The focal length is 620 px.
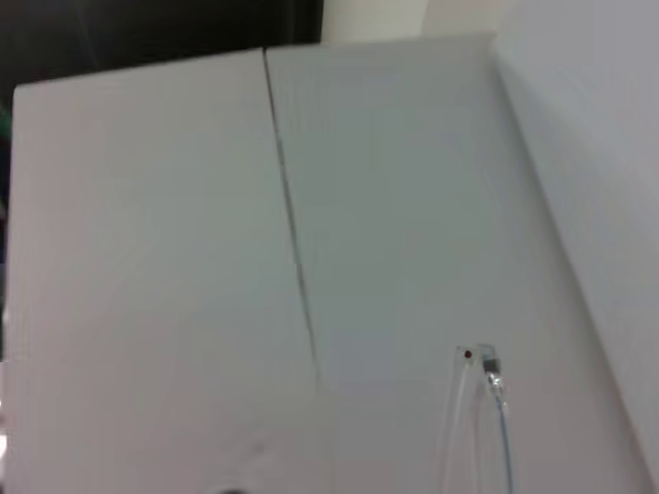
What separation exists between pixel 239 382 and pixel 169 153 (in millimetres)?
362

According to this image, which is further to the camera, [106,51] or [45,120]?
[106,51]

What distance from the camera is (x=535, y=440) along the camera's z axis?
0.79m

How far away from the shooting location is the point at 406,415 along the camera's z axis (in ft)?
2.60

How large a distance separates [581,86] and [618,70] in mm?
79

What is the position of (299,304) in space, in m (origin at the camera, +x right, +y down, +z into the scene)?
(-0.051, 0.076, 0.844)

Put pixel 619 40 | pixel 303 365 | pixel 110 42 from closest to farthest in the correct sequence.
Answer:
pixel 619 40 → pixel 303 365 → pixel 110 42

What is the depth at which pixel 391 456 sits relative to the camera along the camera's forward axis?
2.536 ft

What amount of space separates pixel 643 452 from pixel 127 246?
70.9cm

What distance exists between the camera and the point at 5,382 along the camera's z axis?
79.9 cm

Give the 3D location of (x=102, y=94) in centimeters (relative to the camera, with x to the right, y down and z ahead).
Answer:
(-36.3, -24.0, 97.5)

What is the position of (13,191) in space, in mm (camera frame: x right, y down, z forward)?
(-465, -82, 907)

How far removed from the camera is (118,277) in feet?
2.81

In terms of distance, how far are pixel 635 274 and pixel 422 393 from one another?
0.958 ft

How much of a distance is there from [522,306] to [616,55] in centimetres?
34.4

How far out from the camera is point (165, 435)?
0.78 meters

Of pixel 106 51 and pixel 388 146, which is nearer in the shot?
pixel 388 146

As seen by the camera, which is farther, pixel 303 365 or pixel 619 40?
pixel 303 365

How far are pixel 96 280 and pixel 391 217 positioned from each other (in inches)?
16.45

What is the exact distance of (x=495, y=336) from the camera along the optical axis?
2.736 ft

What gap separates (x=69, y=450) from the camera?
0.77m

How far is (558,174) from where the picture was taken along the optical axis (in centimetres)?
82.0

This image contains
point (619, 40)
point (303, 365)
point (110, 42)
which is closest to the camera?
point (619, 40)
